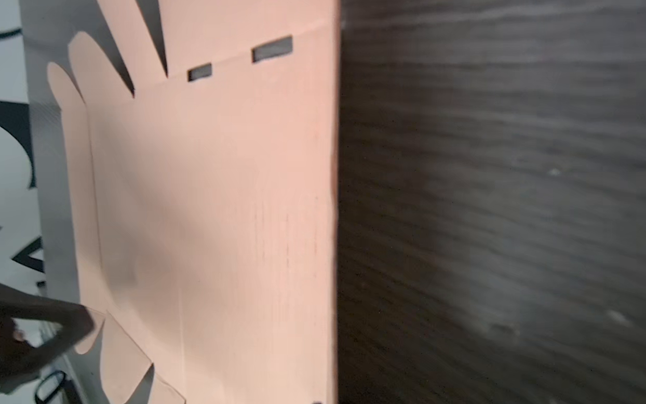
Quick one: depth of the box at (206, 202)?
It's about 13.2 centimetres away.
Tell me how far it is between the spot at (55, 319) and the box at (206, 202).
Estimated: 12.1 centimetres.
I need the actual distance from the spot at (146, 14) to the spot at (258, 278), not the on-screen one.
About 12.5 centimetres.
4 centimetres: is the spot at (270, 49) farther than that from the camera? True or false?
True.
Is the spot at (283, 92) nearer to the camera than the spot at (146, 14), or the other way round?
the spot at (283, 92)
Estimate depth: the spot at (181, 5).
The spot at (181, 5) sits about 13.5 centimetres away.
What depth does the camera see the spot at (297, 158) at?
Somewhere near 9.7 centimetres.
